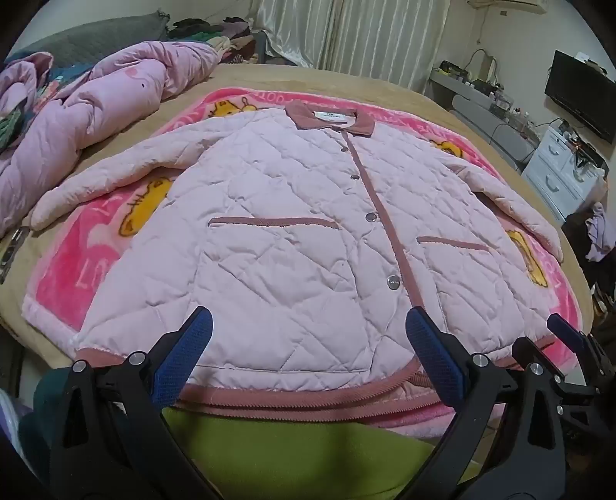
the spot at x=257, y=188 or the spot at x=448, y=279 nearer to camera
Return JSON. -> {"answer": "spot at x=448, y=279"}
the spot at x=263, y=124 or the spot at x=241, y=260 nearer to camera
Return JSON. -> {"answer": "spot at x=241, y=260"}
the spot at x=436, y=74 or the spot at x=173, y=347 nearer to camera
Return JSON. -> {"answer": "spot at x=173, y=347"}
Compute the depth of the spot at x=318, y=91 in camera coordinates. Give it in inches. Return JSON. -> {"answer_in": 34}
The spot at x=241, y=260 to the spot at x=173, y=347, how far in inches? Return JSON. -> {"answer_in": 6}
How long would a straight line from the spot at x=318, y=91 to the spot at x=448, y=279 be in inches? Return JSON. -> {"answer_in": 37}
